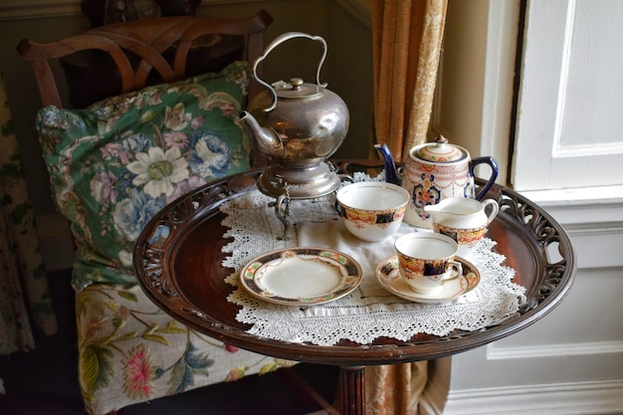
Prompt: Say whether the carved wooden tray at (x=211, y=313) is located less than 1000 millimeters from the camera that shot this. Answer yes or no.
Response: no

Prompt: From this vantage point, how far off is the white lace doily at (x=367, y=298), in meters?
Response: Roughly 1.442 meters.

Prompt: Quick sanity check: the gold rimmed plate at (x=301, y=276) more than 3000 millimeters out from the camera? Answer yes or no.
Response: no

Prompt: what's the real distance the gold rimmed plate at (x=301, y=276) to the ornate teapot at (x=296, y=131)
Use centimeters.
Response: It's about 22.1 centimeters.

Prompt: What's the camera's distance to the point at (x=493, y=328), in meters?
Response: It's 1.364 meters away.

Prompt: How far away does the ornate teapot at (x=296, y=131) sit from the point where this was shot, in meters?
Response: 1.577 meters or so.

